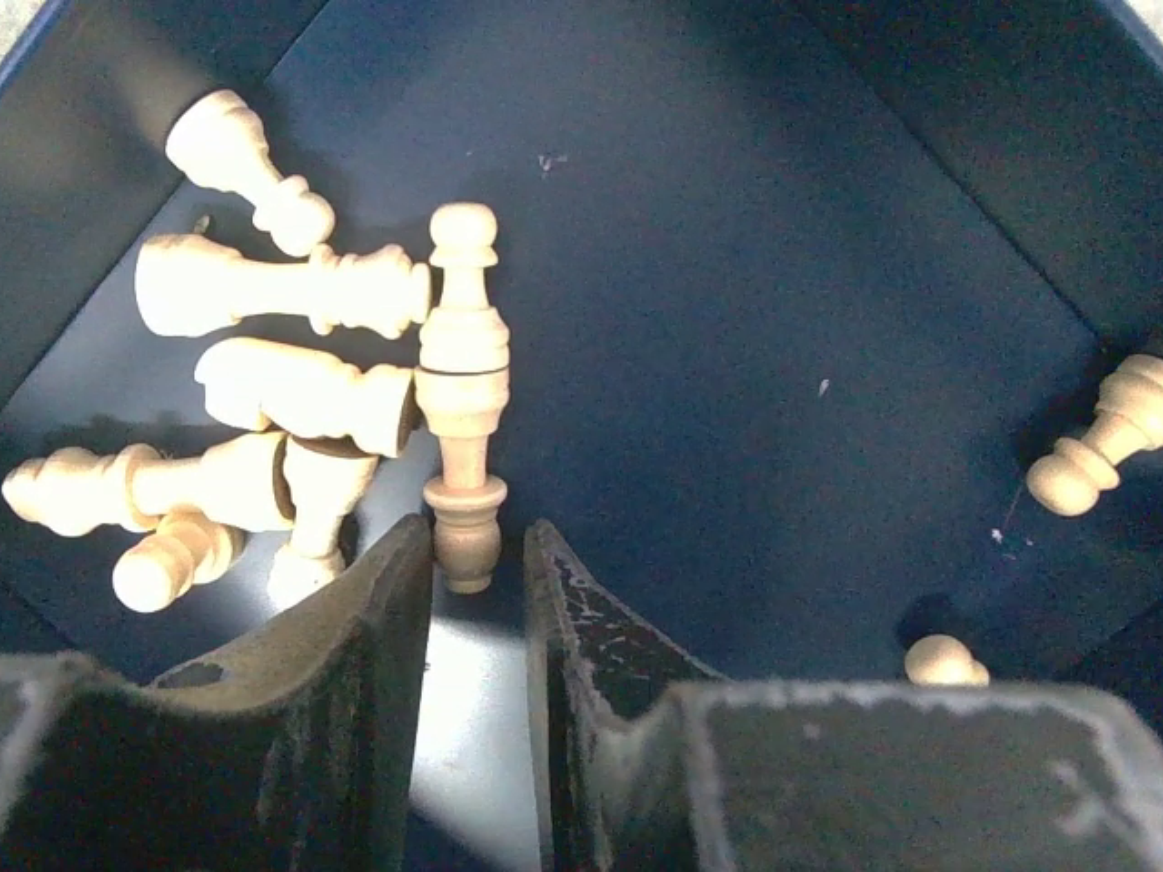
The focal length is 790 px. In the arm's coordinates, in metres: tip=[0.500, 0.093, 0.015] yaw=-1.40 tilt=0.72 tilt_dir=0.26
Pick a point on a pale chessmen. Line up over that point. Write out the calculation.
Pale chessmen: at (1154, 407)
Where the gripper would land: (476, 533)
Error right in the image ≈ 0.110 m
Error up in the image ≈ 0.028 m
Image right, in the arm's axes = (cos(yaw), sin(yaw)) = (cos(-1.40), sin(-1.40)) = (0.170, -0.985)
Image up, in the arm's axes = (-sin(yaw), cos(yaw)) = (0.985, 0.170)
Move = error right × image right + error up × image up = 0.110 × (0.170, -0.985) + 0.028 × (0.985, 0.170) = (0.046, -0.104) m
New position = tip + move = (0.500, 0.093) + (0.046, -0.104) = (0.546, -0.011) m
Distance to move = √(0.046² + (-0.104)²) = 0.114 m
Lined up already (within 0.02 m)? 0.114 ≥ 0.02, so no
